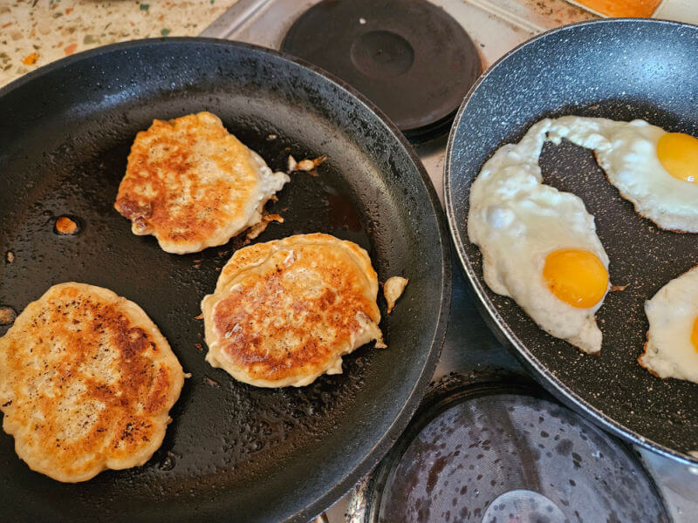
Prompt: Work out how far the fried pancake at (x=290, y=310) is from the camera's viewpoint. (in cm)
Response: 29.9 cm.

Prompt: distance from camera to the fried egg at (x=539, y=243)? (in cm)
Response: 31.3 cm.

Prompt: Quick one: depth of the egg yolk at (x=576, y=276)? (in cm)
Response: 29.8 cm.

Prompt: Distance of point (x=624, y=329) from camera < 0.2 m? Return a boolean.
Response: False

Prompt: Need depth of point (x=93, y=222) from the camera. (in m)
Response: 0.324 m.

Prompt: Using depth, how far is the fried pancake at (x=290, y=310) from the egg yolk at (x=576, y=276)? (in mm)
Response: 156 mm.

